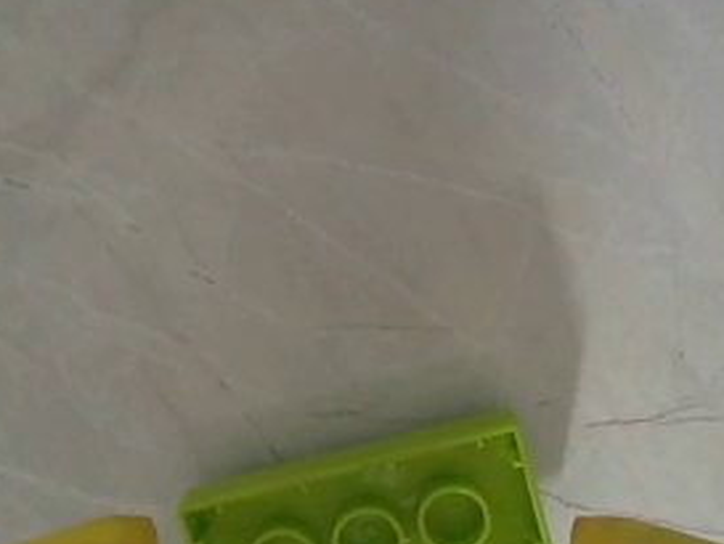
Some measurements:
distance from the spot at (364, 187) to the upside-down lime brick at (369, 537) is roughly six centimetres
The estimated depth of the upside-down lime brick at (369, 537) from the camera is twenty centimetres.
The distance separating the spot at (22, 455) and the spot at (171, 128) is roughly seven centimetres.
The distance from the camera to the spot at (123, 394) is twenty centimetres.
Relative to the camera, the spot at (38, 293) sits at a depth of twenty centimetres.
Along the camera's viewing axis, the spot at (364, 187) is nineteen centimetres out.
